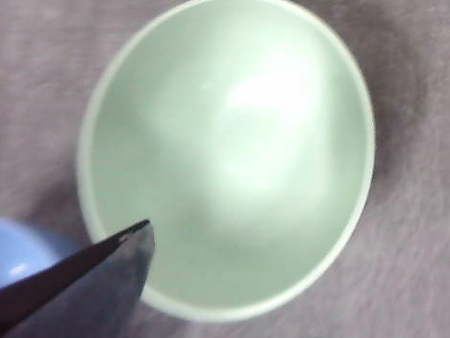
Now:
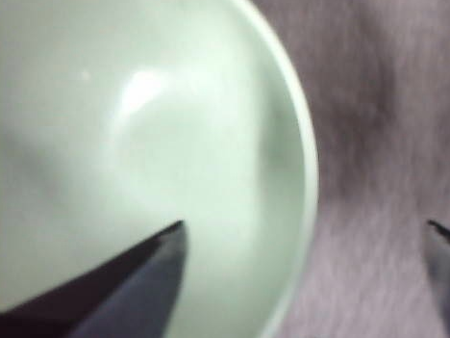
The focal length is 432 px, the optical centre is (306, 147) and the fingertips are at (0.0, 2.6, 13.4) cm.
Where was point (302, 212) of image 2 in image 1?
[360, 187]
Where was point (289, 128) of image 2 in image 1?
[356, 124]
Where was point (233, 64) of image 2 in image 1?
[314, 77]
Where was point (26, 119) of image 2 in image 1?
[155, 113]
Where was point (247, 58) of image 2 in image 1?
[327, 73]
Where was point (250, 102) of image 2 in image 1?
[324, 105]
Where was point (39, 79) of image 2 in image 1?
[170, 85]
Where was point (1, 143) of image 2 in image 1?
[136, 129]
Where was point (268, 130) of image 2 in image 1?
[339, 125]
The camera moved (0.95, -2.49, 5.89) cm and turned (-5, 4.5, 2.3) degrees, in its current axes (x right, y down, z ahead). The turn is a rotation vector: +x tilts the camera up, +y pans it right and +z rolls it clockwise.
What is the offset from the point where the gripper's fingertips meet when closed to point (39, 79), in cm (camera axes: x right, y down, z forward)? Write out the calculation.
In image 1: (170, 85)
Lens distortion: small
With the camera's turn undone = (170, 85) rotated by (5, -4.5, -2.3) degrees = (126, 50)
Shift in x = 126 - 39 = 87 px
Pixels from centre = 126 - 306 = -180 px
Depth = (focal length × move right - pixels from centre × move ahead) / shift = (432 × 0.95 - (-180) × 5.89) / 87 = (410.4 - (-1060.2)) / 87 = 1470.6 / 87 = 16.9 cm
Right of the camera ≈ -10.3 cm
Down from the camera ≈ -2.7 cm
Offset = (right, down, depth) - fingertips = (-10.3, -2.7, 16.9) - (0.0, 2.6, 13.4) = (-10.3, -5.3, 3.5) cm
Between the fingers? no
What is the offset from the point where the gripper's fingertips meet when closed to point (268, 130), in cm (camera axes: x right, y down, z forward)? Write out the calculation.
In image 1: (339, 125)
Lens distortion: small
With the camera's turn undone = (339, 125) rotated by (5, -4.5, -2.3) degrees = (303, 86)
Shift in y = 86 - 130 = -44 px
Pixels from centre = 86 - 147 = -61 px
Depth = (focal length × move down - pixels from centre × move ahead) / shift = (432 × (-2.49) - (-61) × 5.89) / (-44) = (-1075.68 - (-359.29)) / (-44) = -716.39 / (-44) = 16.3 cm
Right of the camera = (x - centre x) × depth / focal length = (268 - 306) × 16.3 / 432 = -1.4 cm
Down from the camera = (y - centre y) × depth / focal length = (130 - 147) × 16.3 / 432 = -0.6 cm
Offset = (right, down, depth) - fingertips = (-1.4, -0.6, 16.3) - (0.0, 2.6, 13.4) = (-1.4, -3.2, 2.9) cm
Between the fingers? no
